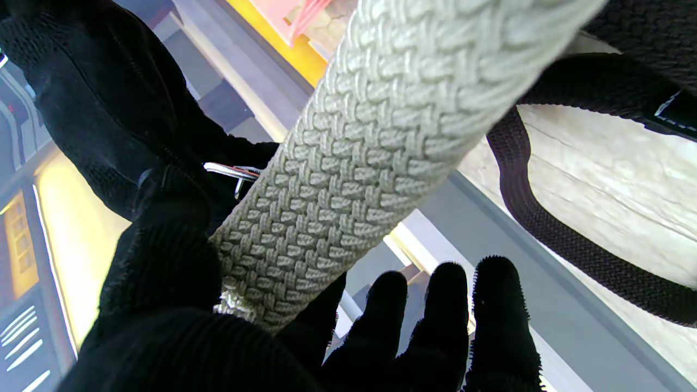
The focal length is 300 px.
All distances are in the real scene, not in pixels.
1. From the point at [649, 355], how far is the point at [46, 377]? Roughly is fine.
~34 in.
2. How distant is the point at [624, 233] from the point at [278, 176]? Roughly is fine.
~12 in.
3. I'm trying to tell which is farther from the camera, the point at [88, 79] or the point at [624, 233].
The point at [624, 233].
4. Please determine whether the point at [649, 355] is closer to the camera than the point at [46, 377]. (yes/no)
Yes.
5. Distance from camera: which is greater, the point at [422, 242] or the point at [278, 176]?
The point at [422, 242].
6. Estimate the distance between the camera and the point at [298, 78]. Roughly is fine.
~22 in.
